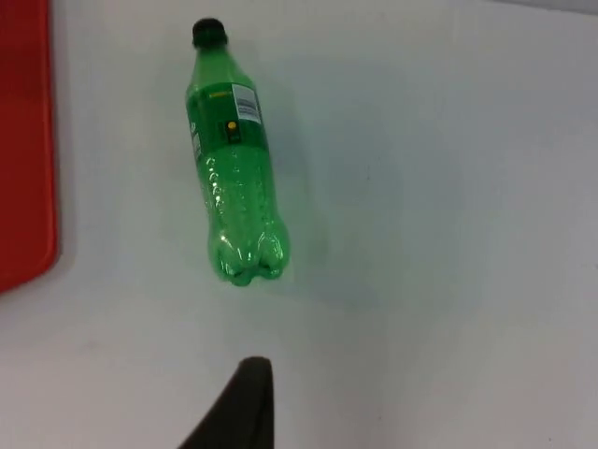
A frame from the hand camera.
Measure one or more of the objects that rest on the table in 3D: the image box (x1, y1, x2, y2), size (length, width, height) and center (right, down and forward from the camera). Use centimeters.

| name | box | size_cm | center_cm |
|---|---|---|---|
| green plastic bottle | [186, 19, 290, 286] | [25.0, 5.9, 5.8] | [-5.8, -7.0, 47.9] |

